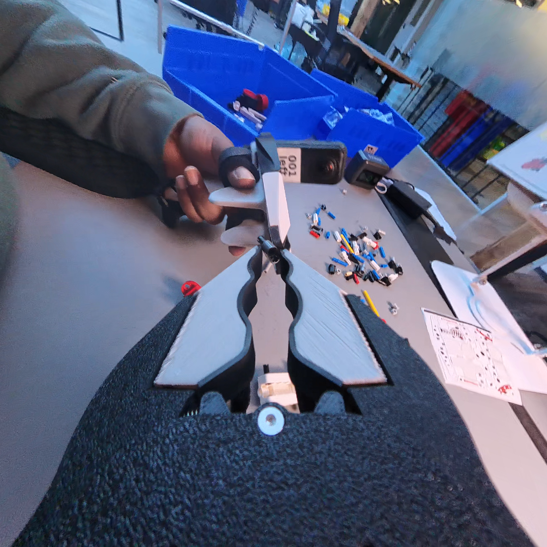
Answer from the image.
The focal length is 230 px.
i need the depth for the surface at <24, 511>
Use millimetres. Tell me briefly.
The depth is 121 mm.

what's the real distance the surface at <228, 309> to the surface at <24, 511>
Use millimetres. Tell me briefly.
I'd say 163 mm.

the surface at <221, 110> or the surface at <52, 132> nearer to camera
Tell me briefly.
The surface at <52, 132>, by the look of it.

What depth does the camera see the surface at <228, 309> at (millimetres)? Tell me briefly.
88 mm or so.

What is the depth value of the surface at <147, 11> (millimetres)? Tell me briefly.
Depth: 2735 mm.

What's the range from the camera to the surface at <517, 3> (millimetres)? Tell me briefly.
The surface at <517, 3> sits about 3257 mm away.

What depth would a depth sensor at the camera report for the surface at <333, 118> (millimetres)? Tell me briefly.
Close to 593 mm.

